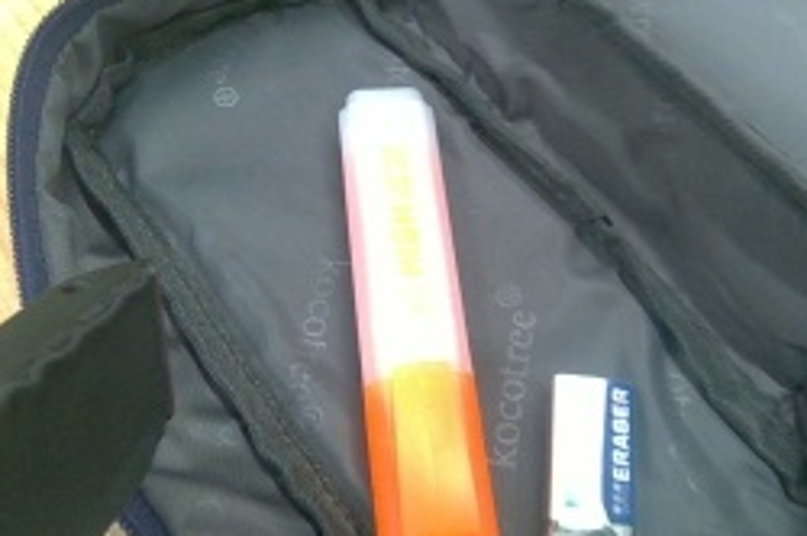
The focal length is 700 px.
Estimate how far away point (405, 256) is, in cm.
16.4
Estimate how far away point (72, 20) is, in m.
0.171
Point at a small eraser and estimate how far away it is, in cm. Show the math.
Position in the image: (592, 476)
Opposite edges: (550, 482), (631, 482)
Apparent span = 631 - 550 = 81 px
Actual span ≈ 1.7 cm
Distance = focal length × actual span / apparent span = 700 × 1.7 / 81 = 14.7 cm
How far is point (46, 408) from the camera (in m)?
0.061
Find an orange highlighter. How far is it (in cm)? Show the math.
Position in the image: (414, 353)
Opposite edges: (360, 341), (466, 326)
Apparent span = √((466 - 360)² + (341 - 326)²) = 107 px
Actual span ≈ 2.4 cm
Distance = focal length × actual span / apparent span = 700 × 2.4 / 107 = 15.7 cm
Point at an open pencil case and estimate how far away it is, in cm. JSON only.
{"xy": [792, 146], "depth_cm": 16.0}
